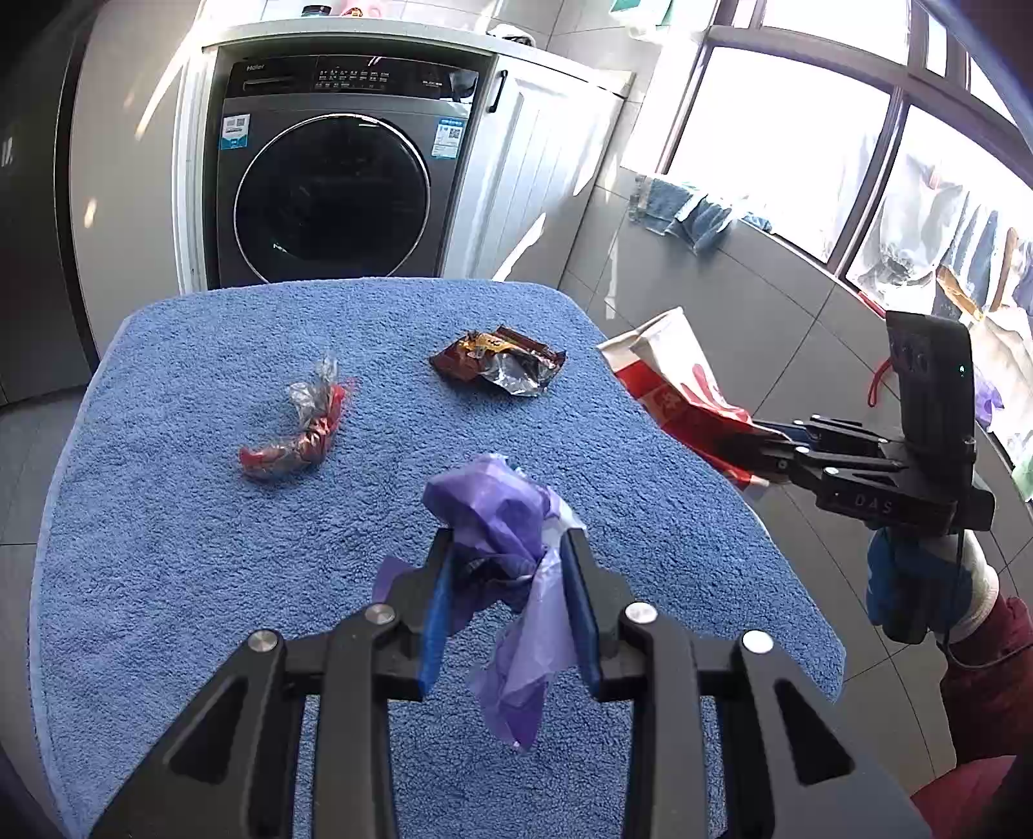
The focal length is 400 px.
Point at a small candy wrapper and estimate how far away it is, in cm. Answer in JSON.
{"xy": [503, 356], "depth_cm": 32.3}
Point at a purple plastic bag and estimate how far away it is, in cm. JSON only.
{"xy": [507, 519], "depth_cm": 10.2}
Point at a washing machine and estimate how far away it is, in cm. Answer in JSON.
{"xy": [339, 152], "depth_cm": 65.7}
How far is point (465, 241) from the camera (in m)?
1.01
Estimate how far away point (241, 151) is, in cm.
54.9
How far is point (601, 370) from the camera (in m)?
0.42
